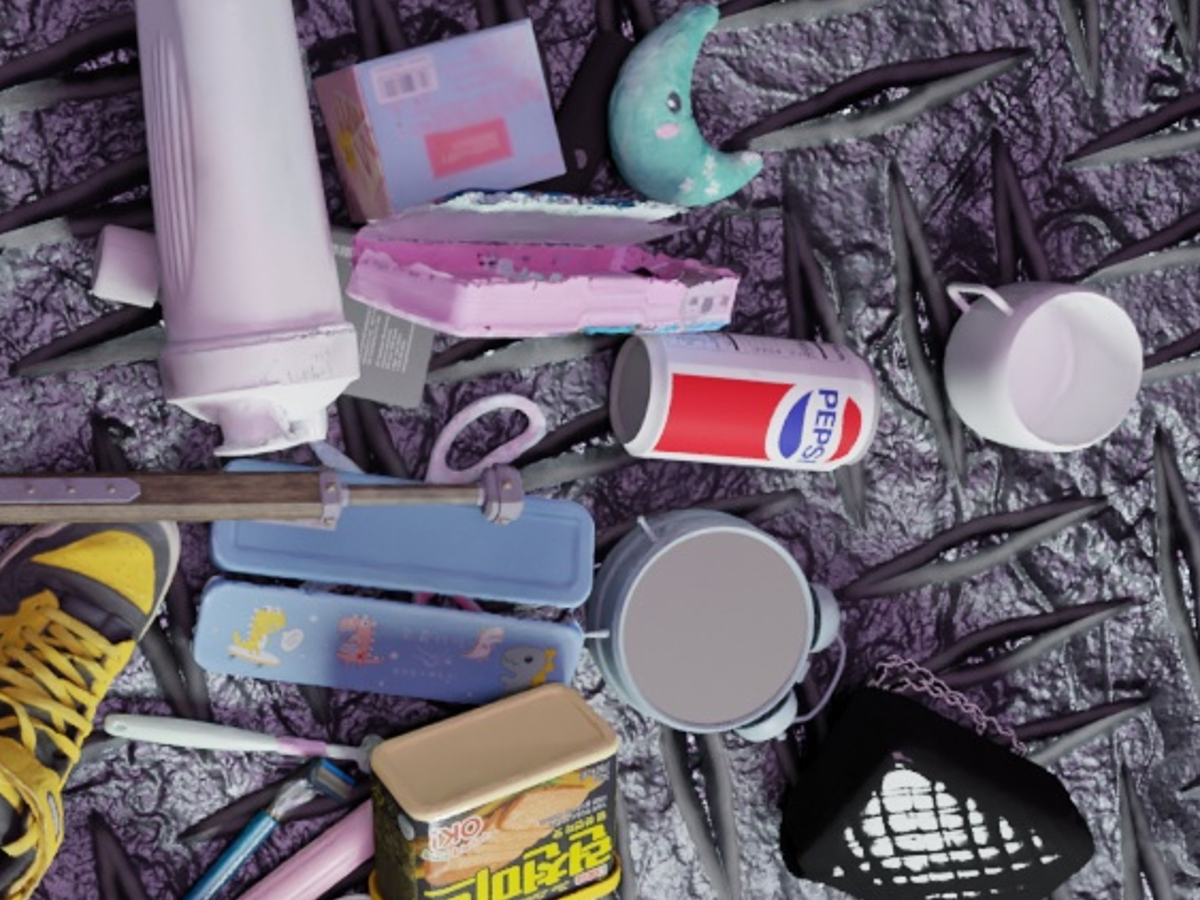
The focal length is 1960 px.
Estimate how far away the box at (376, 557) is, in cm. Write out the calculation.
Opposite edges: (199, 600), (584, 600)
Actual span ≈ 20.4 cm
Apparent span = 584 − 199 = 385 px
Distance from the camera = focal length × actual span ÷ apparent span = 1960 × 20.4 ÷ 385 = 103.9 cm
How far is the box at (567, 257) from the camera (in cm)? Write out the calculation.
Opposite edges: (349, 279), (739, 279)
Actual span ≈ 19.0 cm
Apparent span = 739 − 349 = 390 px
Distance from the camera = focal length × actual span ÷ apparent span = 1960 × 19.0 ÷ 390 = 95.5 cm
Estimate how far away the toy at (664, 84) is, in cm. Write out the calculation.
Opposite edges: (658, 24), (710, 204)
Actual span ≈ 9.9 cm
Apparent span = √((710 − 658)² + (204 − 24)²) = 187 px
Distance from the camera = focal length × actual span ÷ apparent span = 1960 × 9.9 ÷ 187 = 103.8 cm
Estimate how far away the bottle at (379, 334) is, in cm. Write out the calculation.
Opposite edges: (102, 230), (429, 358)
Actual span ≈ 17.9 cm
Apparent span = √((429 − 102)² + (358 − 230)²) = 351 px
Distance from the camera = focal length × actual span ÷ apparent span = 1960 × 17.9 ÷ 351 = 100.0 cm
